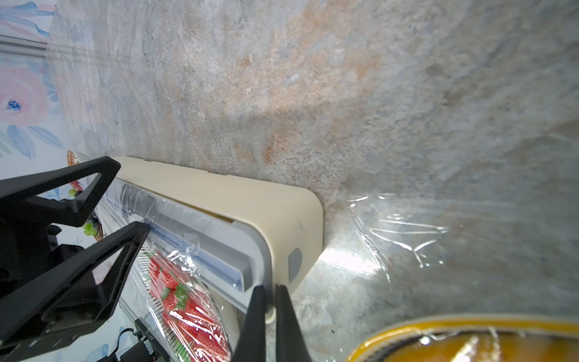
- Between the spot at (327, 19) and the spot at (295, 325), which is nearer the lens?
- The spot at (295, 325) is closer to the camera.
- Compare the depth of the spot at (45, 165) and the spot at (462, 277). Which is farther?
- Farther: the spot at (45, 165)
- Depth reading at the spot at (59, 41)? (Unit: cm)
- The spot at (59, 41) sits about 41.9 cm away.
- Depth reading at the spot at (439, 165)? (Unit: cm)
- Estimated at 9.4 cm.
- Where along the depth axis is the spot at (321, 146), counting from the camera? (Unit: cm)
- Roughly 12.7 cm.
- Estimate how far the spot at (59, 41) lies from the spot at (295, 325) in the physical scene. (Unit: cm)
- Around 65.6 cm.
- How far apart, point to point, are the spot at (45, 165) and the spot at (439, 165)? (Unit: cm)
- Close to 88.6 cm.
